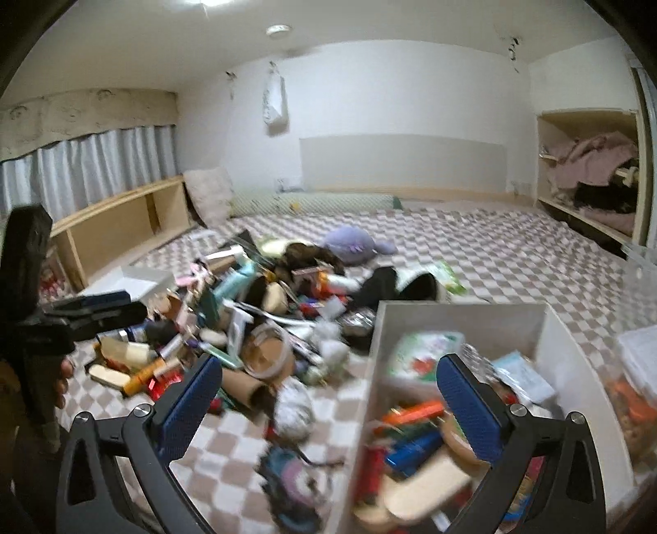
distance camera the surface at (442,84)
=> Roughly 903 millimetres
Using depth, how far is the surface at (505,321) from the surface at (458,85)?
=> Roughly 1286 millimetres
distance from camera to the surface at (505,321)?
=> Roughly 295 millimetres
